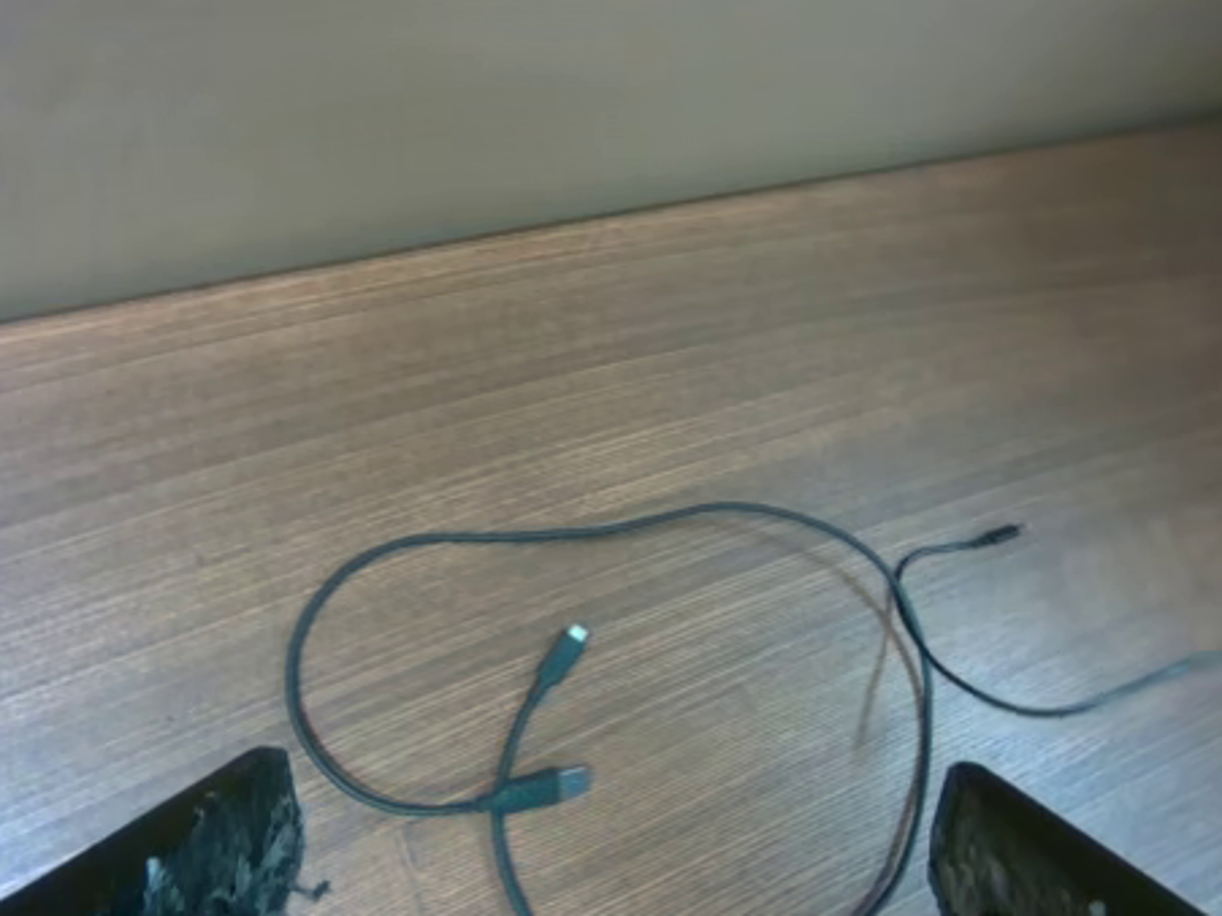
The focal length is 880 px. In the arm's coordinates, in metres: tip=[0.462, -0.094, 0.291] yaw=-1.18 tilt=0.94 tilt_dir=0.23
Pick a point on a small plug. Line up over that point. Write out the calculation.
Small plug: at (545, 787)
Where the gripper would land: (467, 896)
Offset right in the picture ≈ 0.030 m
Offset up in the picture ≈ 0.043 m
Picture right, in the arm's axes = (cos(yaw), sin(yaw)) = (cos(-1.18), sin(-1.18)) = (0.381, -0.925)
Picture up, in the arm's axes = (-sin(yaw), cos(yaw)) = (0.925, 0.381)
Move = offset right · picture right + offset up · picture up = 0.030 · (0.381, -0.925) + 0.043 · (0.925, 0.381) = (0.051, -0.011) m
New position = tip + move = (0.462, -0.094) + (0.051, -0.011) = (0.513, -0.105) m
Length of the move = √(0.051² + (-0.011)²) = 0.052 m
Lined up to begin with (within 0.02 m)? 0.052 ≥ 0.02, so no
